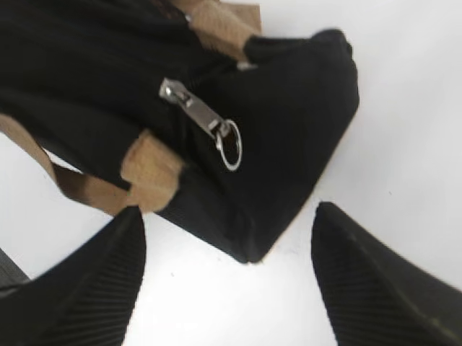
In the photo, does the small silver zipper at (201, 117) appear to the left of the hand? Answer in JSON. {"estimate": true}
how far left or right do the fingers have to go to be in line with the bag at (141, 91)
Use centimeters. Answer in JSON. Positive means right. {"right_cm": -3.4}
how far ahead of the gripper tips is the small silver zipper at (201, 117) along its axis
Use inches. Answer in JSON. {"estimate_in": 1.3}
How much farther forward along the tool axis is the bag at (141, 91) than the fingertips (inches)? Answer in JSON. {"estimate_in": 1.6}
